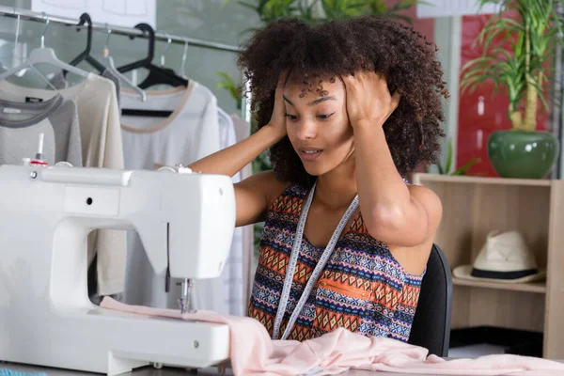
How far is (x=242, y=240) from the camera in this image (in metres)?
3.24

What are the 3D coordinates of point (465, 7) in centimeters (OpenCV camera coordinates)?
(76, -75, 366)

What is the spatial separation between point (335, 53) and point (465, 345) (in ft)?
7.45

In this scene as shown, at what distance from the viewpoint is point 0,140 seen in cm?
248

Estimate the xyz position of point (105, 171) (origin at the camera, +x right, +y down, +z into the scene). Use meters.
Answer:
(-0.30, -0.03, 1.52)

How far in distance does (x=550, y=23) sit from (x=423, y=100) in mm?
2067

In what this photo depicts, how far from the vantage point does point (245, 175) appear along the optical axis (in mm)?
3223

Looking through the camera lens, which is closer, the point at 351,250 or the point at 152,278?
the point at 351,250

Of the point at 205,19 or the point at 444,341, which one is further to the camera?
the point at 205,19

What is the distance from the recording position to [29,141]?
251 centimetres

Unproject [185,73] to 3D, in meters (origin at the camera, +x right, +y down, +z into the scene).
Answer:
(-0.42, -0.49, 3.82)

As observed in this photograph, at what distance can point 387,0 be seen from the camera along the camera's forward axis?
4570mm

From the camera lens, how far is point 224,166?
2.04m

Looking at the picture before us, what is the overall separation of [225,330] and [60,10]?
5.67 feet

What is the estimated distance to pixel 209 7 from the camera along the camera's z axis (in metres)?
4.00

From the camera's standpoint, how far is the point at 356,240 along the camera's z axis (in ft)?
6.13

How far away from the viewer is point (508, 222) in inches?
148

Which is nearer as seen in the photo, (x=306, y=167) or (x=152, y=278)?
(x=306, y=167)

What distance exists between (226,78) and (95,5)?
1086 millimetres

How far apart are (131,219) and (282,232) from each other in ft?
1.89

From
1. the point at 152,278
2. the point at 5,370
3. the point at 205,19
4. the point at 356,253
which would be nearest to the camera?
the point at 5,370

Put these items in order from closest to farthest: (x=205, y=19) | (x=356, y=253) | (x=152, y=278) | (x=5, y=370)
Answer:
(x=5, y=370)
(x=356, y=253)
(x=152, y=278)
(x=205, y=19)

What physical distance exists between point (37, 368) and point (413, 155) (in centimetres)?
95
